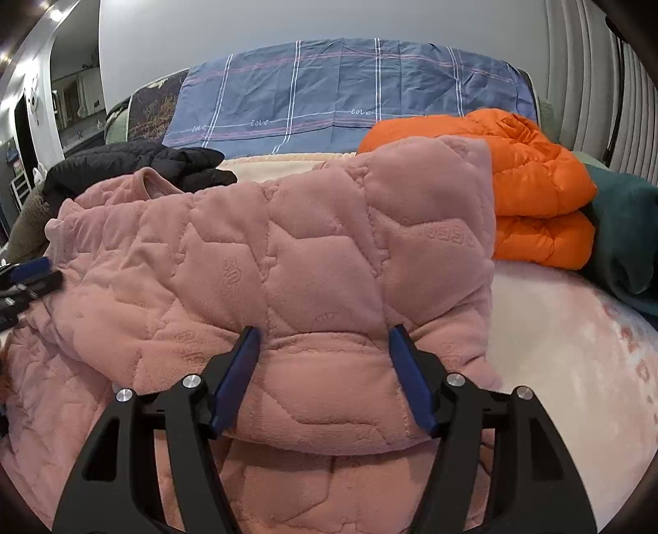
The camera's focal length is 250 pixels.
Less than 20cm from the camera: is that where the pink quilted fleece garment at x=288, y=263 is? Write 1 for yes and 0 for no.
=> 1
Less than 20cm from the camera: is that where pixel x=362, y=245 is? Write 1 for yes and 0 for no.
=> 1
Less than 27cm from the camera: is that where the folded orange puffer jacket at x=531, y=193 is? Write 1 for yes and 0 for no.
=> 1
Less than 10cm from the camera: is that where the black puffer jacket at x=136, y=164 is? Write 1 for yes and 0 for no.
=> 0
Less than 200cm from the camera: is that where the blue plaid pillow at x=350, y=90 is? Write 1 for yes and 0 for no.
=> 1
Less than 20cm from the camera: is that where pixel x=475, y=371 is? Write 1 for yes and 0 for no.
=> 1
